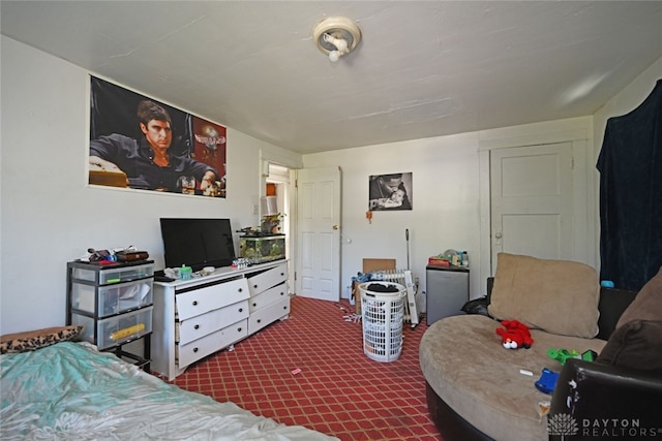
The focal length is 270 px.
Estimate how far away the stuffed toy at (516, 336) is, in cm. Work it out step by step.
Endpoints: (495, 332), (530, 332)
Physical size ≈ 21.1 cm
Size in the image = 530 − 495 = 35 px
Depth = focal length × physical size ÷ size in the image = 270 × 21.1 ÷ 35 = 162.8 cm
